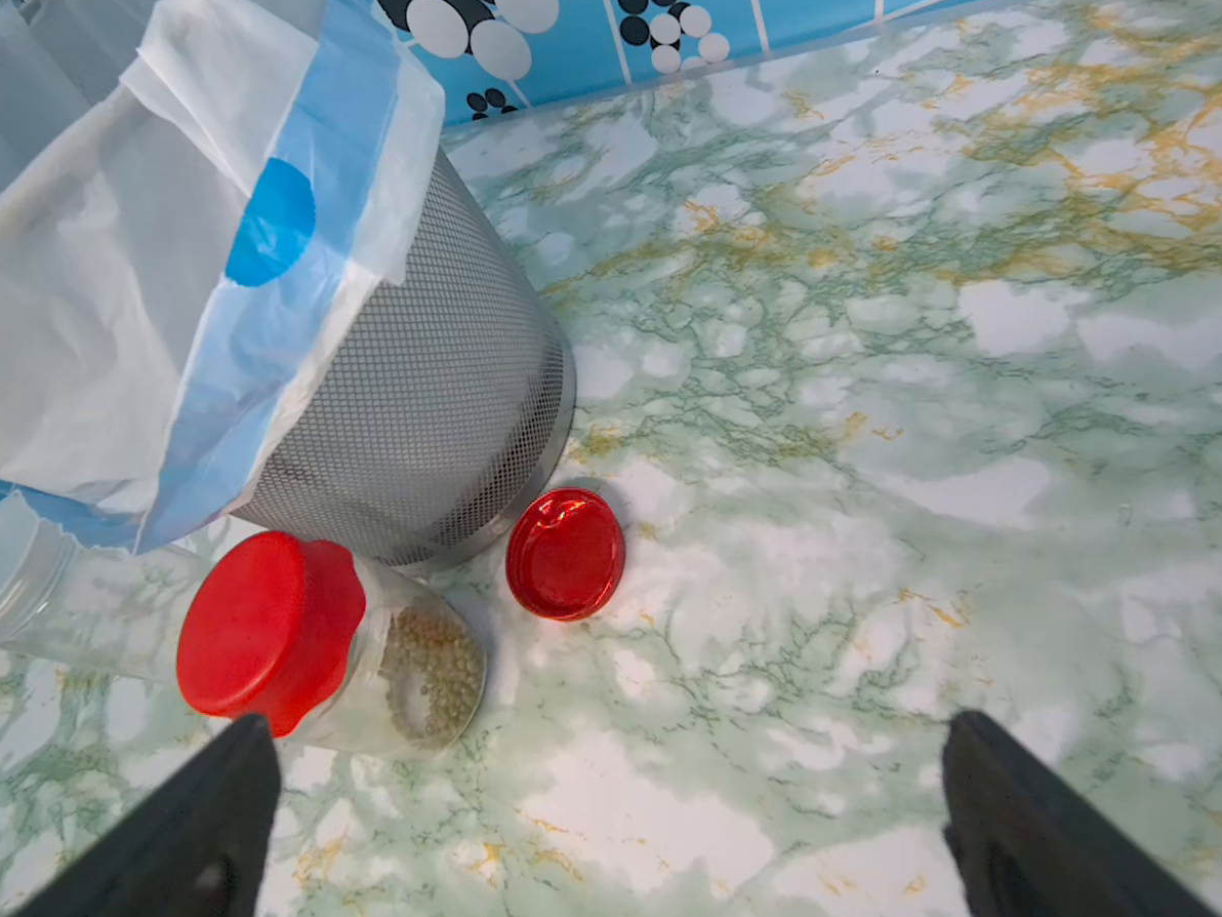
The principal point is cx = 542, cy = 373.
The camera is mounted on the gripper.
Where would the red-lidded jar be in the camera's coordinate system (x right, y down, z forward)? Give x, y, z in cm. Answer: [-10.3, 10.2, 26.3]
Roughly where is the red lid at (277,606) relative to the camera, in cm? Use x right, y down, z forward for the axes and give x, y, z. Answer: [-12.0, 8.8, 26.2]
